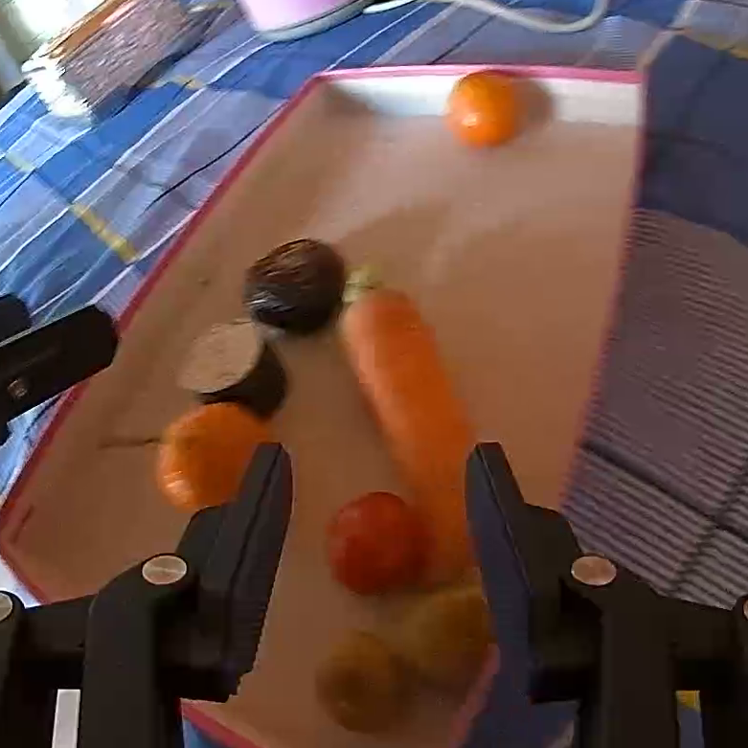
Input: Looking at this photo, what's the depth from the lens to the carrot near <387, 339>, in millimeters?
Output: 191 millimeters
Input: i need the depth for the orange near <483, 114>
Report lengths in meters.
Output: 0.271 meters
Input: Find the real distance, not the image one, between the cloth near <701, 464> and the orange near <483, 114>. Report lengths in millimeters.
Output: 187 millimeters
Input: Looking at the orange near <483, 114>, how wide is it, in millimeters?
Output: 36 millimeters
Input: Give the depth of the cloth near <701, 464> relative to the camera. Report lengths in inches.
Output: 6.3 inches
